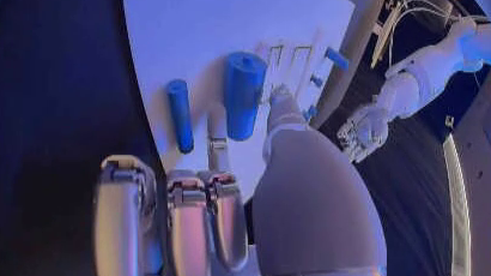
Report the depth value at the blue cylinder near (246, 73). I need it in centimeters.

11 centimeters

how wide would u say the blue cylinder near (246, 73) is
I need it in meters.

0.03 meters

